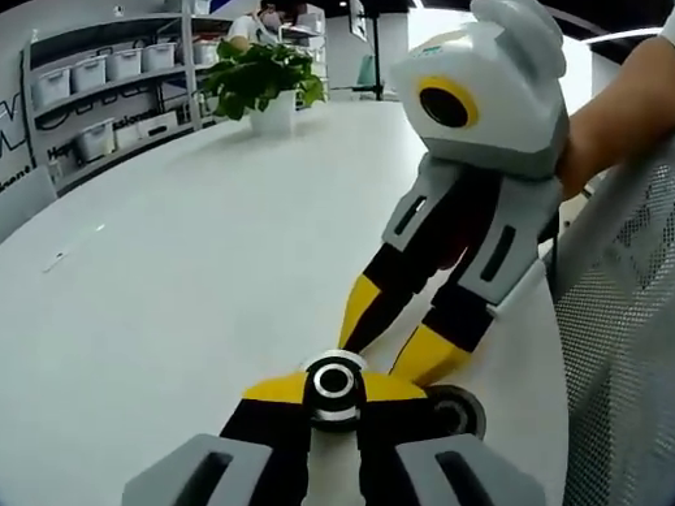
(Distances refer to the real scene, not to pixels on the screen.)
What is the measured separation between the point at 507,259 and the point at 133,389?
230mm

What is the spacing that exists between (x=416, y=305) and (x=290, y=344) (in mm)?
91

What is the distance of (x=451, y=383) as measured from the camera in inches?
5.34

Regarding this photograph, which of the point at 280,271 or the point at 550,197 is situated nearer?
the point at 550,197

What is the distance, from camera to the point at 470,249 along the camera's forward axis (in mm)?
116

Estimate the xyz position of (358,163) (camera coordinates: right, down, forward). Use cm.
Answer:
(3.5, -15.4, 45.5)

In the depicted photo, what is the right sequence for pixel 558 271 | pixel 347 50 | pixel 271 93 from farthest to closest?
pixel 347 50, pixel 271 93, pixel 558 271

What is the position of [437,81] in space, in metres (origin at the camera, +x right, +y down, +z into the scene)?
(0.038, -0.067, 0.087)

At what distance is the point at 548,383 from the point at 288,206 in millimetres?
316

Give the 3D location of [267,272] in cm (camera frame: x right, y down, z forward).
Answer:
(-5.9, 1.7, 22.7)

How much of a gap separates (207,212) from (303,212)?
0.135 metres

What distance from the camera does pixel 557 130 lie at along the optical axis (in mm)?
78

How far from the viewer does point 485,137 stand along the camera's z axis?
3.77 inches

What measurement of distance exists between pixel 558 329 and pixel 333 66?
614.1 centimetres

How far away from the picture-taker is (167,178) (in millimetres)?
492

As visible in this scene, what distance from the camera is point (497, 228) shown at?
107mm

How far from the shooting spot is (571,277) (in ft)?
0.598

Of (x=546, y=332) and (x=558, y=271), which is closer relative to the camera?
(x=546, y=332)

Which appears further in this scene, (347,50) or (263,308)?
(347,50)

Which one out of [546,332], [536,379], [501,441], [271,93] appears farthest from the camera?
[271,93]

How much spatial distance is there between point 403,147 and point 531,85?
49.5 centimetres

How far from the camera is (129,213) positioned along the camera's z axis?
1.189ft

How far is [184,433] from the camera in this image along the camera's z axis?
0.368ft
